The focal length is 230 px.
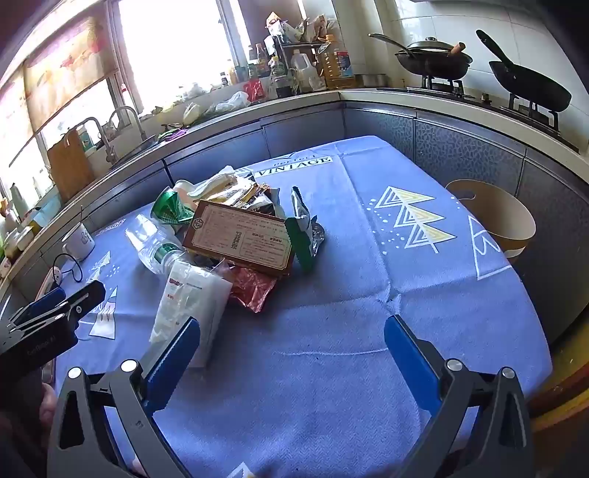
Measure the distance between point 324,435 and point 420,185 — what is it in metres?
0.355

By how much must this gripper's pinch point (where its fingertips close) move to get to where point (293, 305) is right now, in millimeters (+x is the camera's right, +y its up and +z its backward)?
(1, -15, -93)

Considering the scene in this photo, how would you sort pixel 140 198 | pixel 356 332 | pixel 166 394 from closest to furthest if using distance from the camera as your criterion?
pixel 166 394 → pixel 356 332 → pixel 140 198

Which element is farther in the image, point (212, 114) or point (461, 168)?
point (212, 114)

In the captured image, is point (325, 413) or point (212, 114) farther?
point (212, 114)

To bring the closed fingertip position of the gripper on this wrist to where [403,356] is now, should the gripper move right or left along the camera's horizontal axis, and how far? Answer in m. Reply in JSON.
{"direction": "right", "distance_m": 0.051}

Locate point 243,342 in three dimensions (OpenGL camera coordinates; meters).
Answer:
(-0.046, -0.087, -0.205)

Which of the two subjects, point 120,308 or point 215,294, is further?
point 120,308

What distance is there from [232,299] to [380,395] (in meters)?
0.170

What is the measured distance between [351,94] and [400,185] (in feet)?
2.135

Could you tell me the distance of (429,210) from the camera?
0.874 ft

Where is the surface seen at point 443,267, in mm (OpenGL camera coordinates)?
(163, -14, -203)

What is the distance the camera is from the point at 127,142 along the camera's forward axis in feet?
2.915

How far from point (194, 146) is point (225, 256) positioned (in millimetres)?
657

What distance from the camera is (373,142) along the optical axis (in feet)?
1.528

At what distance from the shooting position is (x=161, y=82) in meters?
0.885

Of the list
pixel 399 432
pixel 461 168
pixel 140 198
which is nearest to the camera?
pixel 399 432

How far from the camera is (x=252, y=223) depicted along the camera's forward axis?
0.237 metres

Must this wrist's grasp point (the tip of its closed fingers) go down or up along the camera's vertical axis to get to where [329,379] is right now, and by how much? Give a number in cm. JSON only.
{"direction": "down", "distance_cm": 6.7}

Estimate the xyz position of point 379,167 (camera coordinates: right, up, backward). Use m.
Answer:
(0.164, 0.162, -0.378)

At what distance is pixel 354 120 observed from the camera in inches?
31.55

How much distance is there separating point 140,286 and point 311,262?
26.8 centimetres

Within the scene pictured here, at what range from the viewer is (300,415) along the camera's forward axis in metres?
0.147

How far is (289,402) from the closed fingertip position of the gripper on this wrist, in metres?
0.090

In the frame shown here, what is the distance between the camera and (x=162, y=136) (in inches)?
27.93

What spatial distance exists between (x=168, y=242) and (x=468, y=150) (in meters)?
0.717

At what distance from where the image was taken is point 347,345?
0.181 m
